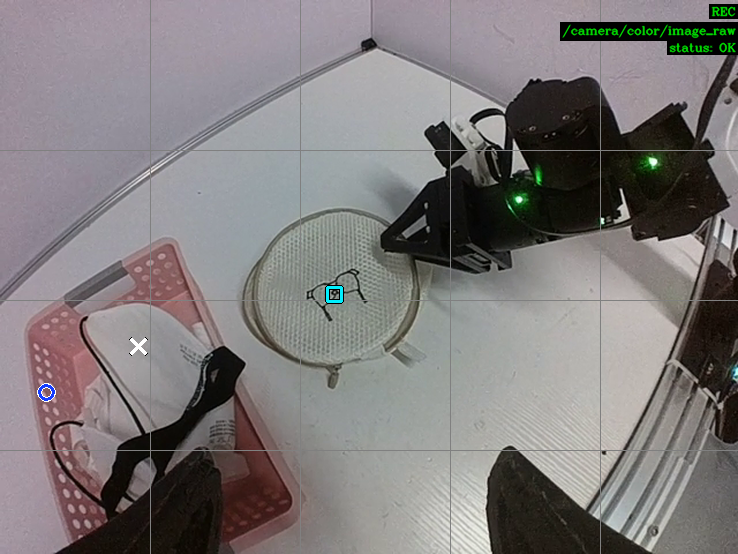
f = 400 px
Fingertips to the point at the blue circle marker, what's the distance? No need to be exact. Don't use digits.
fifteen inches

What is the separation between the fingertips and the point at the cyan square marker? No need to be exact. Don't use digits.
eleven inches

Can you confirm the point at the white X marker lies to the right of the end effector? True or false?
false

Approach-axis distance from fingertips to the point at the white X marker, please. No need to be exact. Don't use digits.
eight inches

